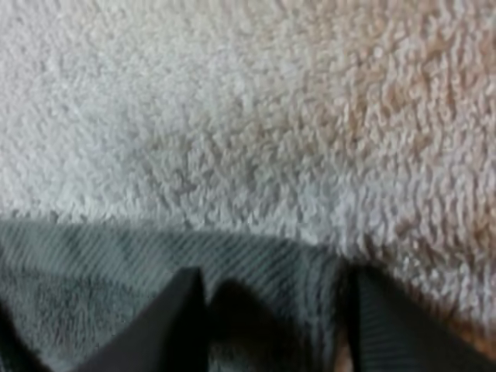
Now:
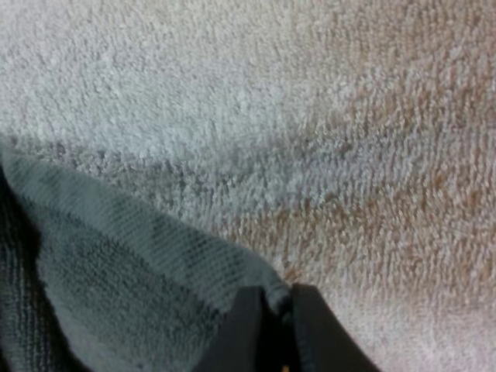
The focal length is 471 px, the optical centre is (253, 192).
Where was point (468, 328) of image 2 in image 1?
out of view
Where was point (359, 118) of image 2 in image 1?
[437, 89]
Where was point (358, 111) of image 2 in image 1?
[434, 78]
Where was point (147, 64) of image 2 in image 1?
[103, 65]
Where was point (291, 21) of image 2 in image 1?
out of view
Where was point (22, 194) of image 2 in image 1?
out of view
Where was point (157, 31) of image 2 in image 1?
[104, 12]
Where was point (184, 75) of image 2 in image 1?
[154, 71]
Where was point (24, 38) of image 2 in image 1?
out of view
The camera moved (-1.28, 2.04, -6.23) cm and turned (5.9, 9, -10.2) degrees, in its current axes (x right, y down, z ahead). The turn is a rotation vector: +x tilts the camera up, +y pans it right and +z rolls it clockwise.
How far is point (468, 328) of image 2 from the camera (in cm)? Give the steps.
Same point in image 1: out of view, so can't triangulate
Depth by eye ≈ 16.0 cm
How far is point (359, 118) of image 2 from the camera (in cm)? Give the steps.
Same point in image 1: (437, 89)
Lens distortion: small
Without the rotation = (437, 89) rotated by (-5.9, -9, 10.2) degrees = (364, 168)
Parallax in y = 168 - 118 = 50 px
Pixels from centre = 168 - 192 = -24 px
Depth = (focal length * move down - pixels from centre * move ahead) / parallax = (471 * 2.04 - (-24) * (-6.23)) / 50 = (960.84 - 149.52) / 50 = 811.32 / 50 = 16.2 cm
